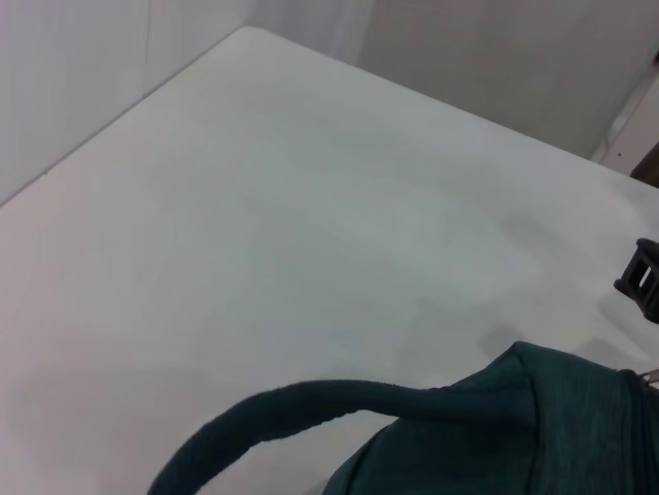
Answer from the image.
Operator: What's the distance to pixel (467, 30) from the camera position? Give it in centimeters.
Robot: 152.4
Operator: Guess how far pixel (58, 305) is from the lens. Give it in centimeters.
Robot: 40.7
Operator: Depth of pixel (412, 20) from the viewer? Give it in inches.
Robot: 61.0
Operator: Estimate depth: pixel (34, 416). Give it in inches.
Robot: 13.8
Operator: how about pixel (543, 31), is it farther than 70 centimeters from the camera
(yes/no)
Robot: yes
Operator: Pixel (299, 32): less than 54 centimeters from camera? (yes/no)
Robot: no
